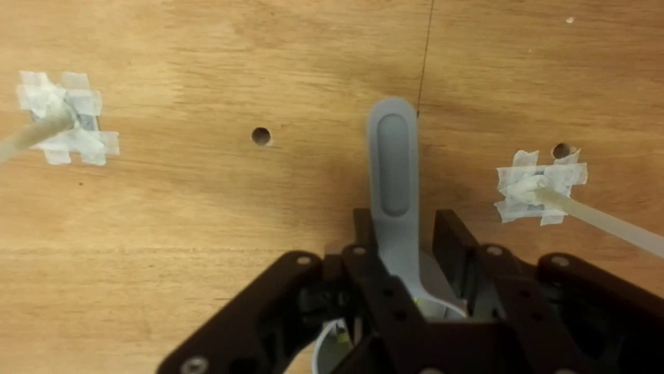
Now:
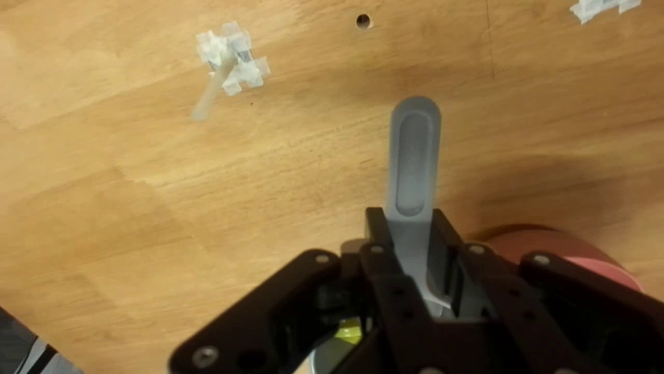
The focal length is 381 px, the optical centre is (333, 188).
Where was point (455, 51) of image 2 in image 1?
hidden
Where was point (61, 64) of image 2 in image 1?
out of view
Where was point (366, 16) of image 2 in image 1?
[265, 132]
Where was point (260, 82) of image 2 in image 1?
[101, 161]
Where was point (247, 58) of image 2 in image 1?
[89, 125]
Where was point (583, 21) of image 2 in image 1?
[504, 220]
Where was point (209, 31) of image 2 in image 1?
[43, 73]
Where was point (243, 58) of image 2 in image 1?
[83, 124]
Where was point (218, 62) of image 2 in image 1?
[41, 115]
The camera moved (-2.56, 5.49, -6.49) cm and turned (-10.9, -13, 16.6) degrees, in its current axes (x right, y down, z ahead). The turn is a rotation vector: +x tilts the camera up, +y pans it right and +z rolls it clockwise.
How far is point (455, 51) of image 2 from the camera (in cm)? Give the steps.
Same point in image 1: hidden, so can't triangulate
Depth by eye ≈ 26.9 cm
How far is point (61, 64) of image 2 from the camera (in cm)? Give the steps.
Same point in image 1: out of view, so can't triangulate
Depth by eye ≈ 29.0 cm
